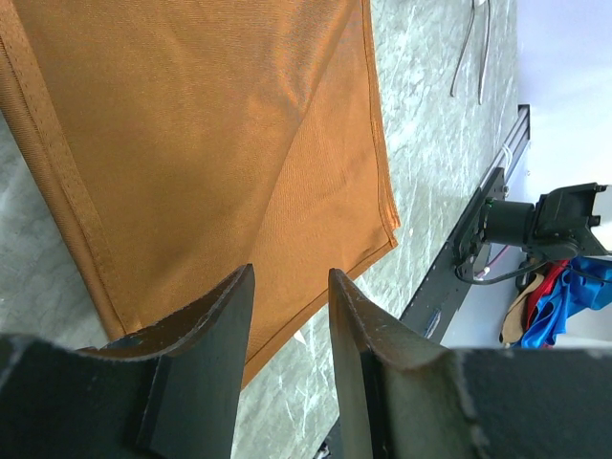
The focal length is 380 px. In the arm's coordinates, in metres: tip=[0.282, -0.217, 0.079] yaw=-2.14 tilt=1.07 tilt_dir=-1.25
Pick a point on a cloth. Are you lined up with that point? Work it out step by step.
Cloth: pixel (198, 139)
Where the gripper would land if it went straight down: (201, 254)
Error right in the image ≈ 0.001 m
Error up in the image ≈ 0.058 m
Image right, in the arm's axes = (cos(yaw), sin(yaw)) = (cos(-2.14), sin(-2.14)) = (-0.539, -0.842)
Image up, in the arm's axes = (-sin(yaw), cos(yaw)) = (0.842, -0.539)
Move = error right × image right + error up × image up = 0.001 × (-0.539, -0.842) + 0.058 × (0.842, -0.539) = (0.048, -0.032) m
Target = tip + move = (0.282, -0.217) + (0.048, -0.032) = (0.330, -0.249) m
Distance to move = √(0.048² + (-0.032)²) = 0.058 m
Lined up (within 0.02 m)? 0.058 ≥ 0.02, so no
